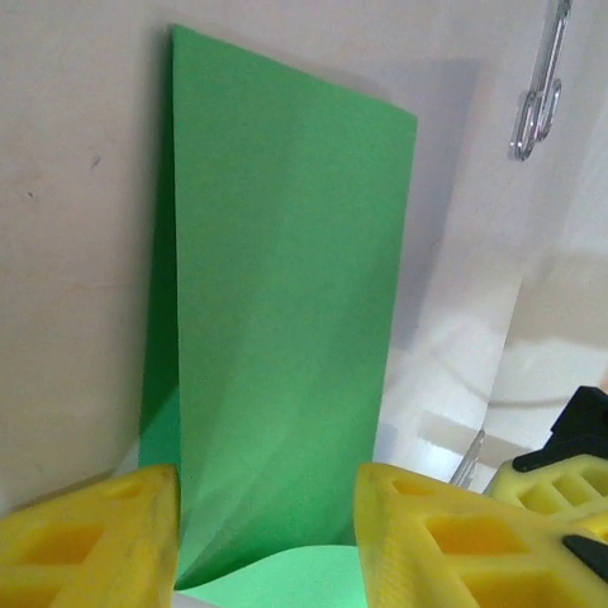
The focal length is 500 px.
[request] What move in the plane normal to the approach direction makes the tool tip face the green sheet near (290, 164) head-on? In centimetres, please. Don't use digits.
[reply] zero centimetres to the right and five centimetres up
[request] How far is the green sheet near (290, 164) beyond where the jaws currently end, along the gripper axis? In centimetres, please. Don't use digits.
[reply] four centimetres
